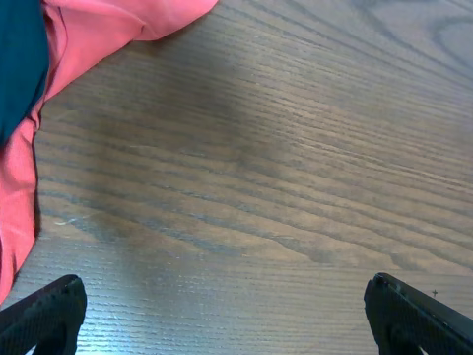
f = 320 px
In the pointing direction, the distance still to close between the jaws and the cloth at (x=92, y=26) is 17cm.
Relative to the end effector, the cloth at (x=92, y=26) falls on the left.
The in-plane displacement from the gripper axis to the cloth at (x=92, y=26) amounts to 9cm to the left and 7cm up.
